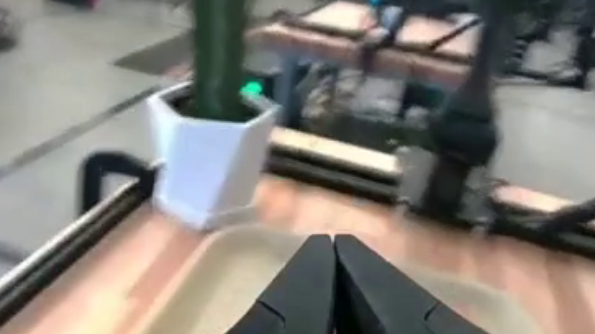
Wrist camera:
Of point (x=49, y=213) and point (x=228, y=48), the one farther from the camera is point (x=49, y=213).
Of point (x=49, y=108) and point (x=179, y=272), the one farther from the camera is point (x=49, y=108).
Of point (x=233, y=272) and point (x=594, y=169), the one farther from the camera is point (x=594, y=169).
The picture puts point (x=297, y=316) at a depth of 6.9 cm.
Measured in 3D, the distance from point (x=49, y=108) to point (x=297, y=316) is 335.1 cm.
